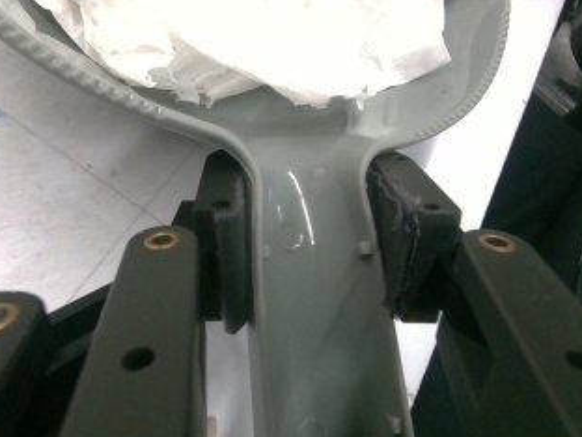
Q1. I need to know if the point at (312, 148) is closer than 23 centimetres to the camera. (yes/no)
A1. yes

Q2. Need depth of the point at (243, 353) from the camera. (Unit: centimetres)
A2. 11.9 centimetres, roughly.

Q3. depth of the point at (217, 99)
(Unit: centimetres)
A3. About 11.0 centimetres from the camera.

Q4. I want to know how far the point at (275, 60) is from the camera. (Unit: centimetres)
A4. That's 10.8 centimetres.

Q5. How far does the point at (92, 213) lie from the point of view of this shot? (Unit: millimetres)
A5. Close to 119 millimetres.

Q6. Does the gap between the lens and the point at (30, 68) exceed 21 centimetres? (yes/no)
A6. no

